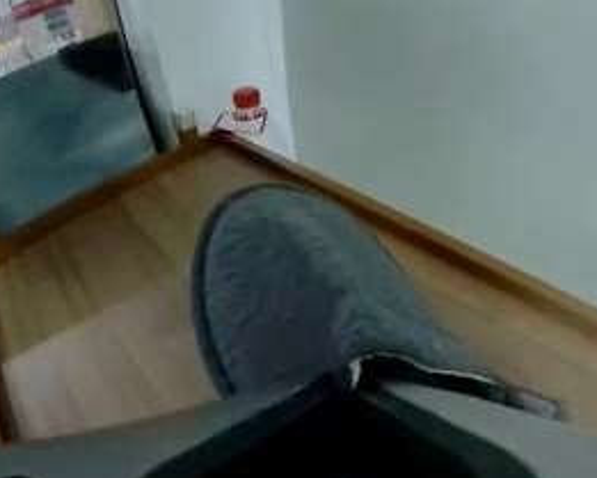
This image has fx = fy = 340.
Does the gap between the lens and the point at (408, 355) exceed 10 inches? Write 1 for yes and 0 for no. 0
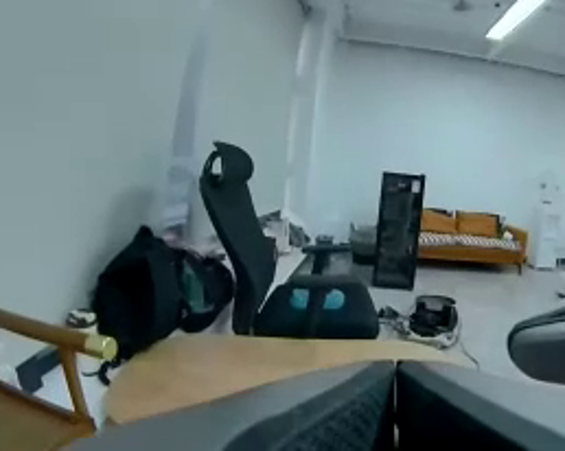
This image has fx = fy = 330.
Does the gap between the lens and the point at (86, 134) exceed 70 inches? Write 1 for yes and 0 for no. 0
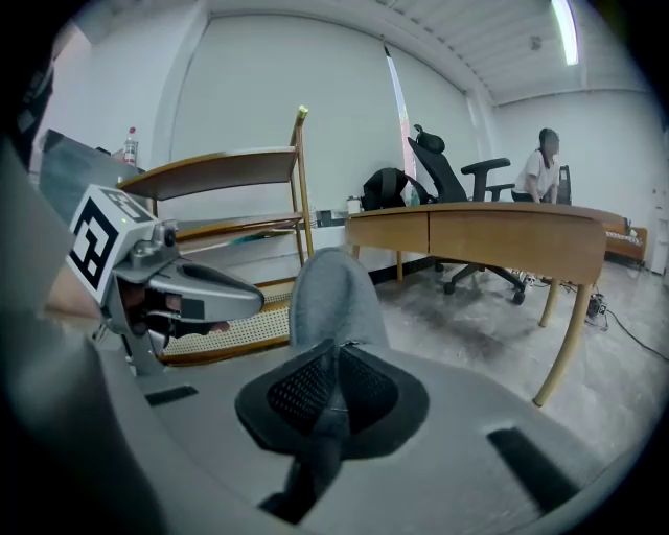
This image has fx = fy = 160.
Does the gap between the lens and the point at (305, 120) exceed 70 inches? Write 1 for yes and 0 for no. 0
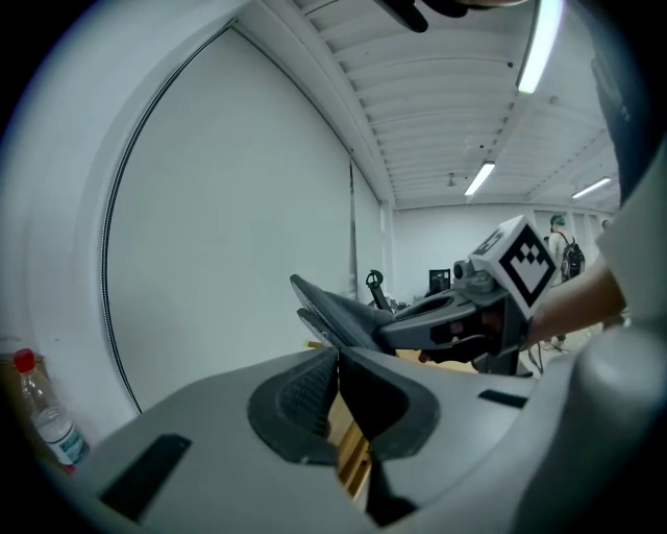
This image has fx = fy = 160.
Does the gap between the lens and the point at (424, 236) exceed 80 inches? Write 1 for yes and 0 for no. 1
